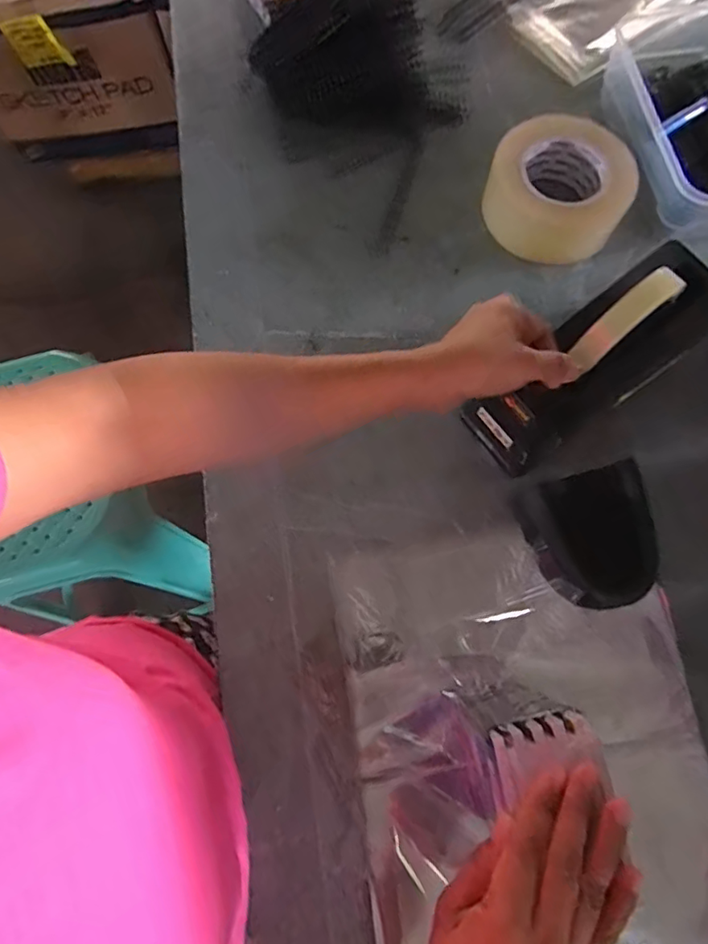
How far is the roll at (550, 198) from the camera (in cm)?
52.8
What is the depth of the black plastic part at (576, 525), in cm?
42.6
